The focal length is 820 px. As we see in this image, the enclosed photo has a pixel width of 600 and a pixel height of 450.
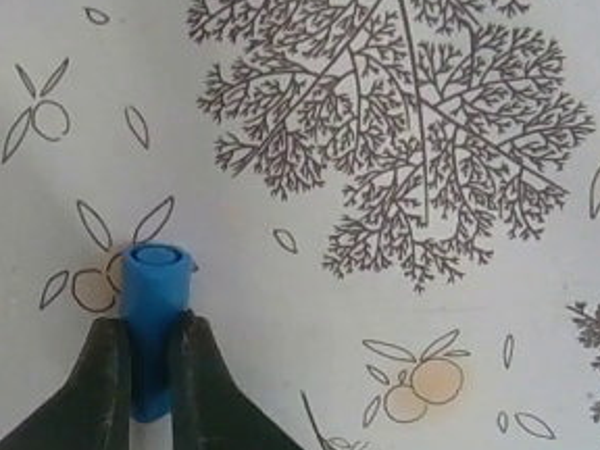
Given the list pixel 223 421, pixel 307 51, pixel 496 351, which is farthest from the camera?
pixel 496 351

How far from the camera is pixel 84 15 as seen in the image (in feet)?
0.425

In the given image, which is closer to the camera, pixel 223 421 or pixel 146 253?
pixel 223 421

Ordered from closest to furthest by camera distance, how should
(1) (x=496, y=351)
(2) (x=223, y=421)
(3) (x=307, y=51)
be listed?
(2) (x=223, y=421) → (3) (x=307, y=51) → (1) (x=496, y=351)

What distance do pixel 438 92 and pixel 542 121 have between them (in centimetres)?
1.8

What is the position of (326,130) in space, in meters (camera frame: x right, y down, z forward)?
(0.004, -0.016, 0.140)

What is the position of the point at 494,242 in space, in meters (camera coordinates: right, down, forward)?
(0.033, 0.003, 0.151)

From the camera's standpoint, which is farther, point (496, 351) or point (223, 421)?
point (496, 351)

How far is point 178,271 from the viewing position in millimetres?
142

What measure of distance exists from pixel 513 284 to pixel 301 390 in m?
0.043

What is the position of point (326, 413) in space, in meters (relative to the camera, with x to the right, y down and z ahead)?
(0.005, 0.037, 0.161)

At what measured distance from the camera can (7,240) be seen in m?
0.142

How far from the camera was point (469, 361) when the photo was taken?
0.159 metres

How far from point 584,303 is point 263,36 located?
7.5 centimetres

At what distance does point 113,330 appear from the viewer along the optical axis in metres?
0.131

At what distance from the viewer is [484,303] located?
0.508ft

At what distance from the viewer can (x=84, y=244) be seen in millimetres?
144

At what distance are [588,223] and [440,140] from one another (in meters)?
0.031

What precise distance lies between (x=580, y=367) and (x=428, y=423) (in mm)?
30

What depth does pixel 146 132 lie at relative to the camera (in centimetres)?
13.7

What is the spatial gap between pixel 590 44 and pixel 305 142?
47 millimetres

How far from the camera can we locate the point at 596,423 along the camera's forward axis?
16.7 cm

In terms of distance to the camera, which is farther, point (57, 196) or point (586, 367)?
point (586, 367)
